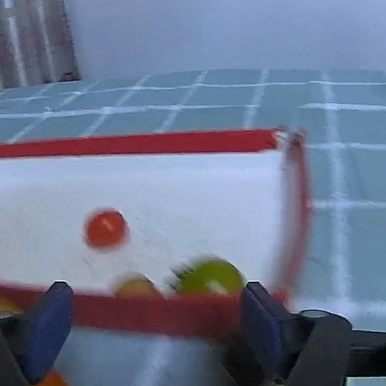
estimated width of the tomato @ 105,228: 1.2 in
